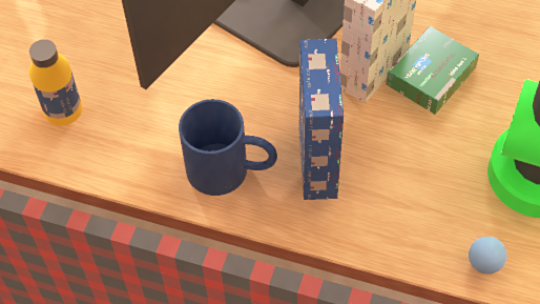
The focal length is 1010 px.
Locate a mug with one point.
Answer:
(213, 135)

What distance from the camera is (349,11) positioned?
1.09 meters

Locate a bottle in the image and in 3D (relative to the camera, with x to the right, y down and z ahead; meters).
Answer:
[54,83], at (-0.242, -0.077, 1.129)

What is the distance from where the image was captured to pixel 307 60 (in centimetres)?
103.4

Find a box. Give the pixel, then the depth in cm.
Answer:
[378,20], 108.9 cm

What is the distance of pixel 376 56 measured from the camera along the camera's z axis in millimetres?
1147

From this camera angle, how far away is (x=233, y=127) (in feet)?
3.71

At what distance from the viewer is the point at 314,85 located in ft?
3.33

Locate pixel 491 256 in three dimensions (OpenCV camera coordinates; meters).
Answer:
(0.230, 0.108, 1.052)

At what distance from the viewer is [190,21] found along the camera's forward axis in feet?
3.64

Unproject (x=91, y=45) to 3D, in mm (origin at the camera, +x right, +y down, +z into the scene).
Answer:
(-222, -132, 1260)

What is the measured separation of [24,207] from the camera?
3.152 feet

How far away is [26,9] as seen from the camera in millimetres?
1294
